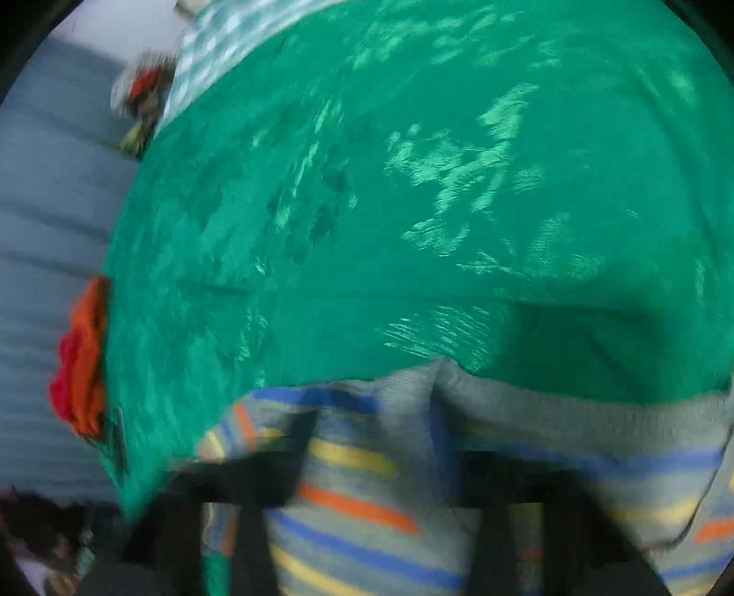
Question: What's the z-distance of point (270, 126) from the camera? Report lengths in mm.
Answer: 226

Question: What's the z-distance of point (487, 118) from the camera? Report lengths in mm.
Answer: 117

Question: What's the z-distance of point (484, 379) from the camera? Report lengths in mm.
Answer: 93

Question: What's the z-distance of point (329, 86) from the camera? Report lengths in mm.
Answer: 198

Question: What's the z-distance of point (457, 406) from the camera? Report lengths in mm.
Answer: 90

